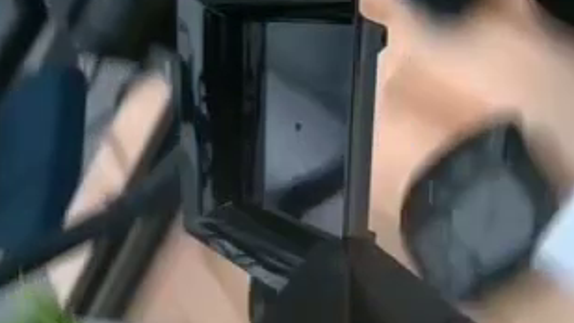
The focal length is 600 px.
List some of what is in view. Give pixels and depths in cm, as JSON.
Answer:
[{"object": "square black dish", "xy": [268, 119], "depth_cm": 13.9}]

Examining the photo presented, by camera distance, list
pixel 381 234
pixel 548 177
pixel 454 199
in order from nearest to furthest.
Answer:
pixel 548 177 < pixel 454 199 < pixel 381 234

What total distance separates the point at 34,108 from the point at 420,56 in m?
1.478

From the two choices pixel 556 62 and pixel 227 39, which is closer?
pixel 227 39

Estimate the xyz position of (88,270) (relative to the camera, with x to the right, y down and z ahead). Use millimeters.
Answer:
(-199, 109, 603)

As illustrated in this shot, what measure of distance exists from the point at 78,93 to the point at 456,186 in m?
1.412

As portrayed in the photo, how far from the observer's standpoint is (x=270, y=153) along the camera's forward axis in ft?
0.459

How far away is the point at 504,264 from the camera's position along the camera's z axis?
0.995 feet

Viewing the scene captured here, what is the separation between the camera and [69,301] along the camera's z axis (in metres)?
0.617

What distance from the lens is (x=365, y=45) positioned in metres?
0.119

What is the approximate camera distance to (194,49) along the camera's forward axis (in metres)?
0.137

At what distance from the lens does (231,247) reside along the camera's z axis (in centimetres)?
14.0

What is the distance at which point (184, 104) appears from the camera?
141 millimetres

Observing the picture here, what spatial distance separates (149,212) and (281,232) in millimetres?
416

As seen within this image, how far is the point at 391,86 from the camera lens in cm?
40.6

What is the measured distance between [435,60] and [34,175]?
4.565 feet

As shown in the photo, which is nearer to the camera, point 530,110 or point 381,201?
point 530,110

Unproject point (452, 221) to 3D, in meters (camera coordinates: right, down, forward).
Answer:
(0.089, 0.033, 0.325)
